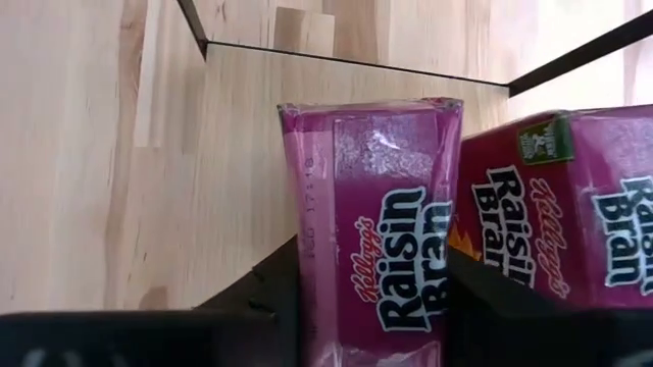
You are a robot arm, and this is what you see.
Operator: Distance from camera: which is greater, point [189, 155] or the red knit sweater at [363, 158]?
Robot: Not found
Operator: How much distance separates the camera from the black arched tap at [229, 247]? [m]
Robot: Black arched tap not visible
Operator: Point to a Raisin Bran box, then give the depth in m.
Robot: [380, 213], 0.069 meters
